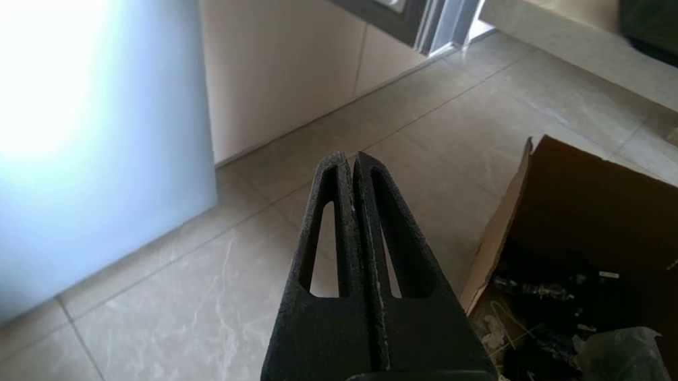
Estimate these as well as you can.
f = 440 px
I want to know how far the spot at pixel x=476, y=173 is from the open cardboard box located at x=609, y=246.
48.7 cm
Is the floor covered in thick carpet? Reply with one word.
Tiled
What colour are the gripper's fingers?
Black
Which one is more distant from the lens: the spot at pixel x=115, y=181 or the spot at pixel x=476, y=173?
The spot at pixel x=476, y=173
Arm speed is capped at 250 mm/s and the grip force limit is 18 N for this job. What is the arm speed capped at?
The arm speed is capped at 250 mm/s.
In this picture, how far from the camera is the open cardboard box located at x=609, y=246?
108.9 cm
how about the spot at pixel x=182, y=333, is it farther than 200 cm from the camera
No
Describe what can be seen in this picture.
A robot gripper with two closed fingers points over a tiled floor, with an open cardboard box of assorted items on the right and a smooth, pale panel on the left.
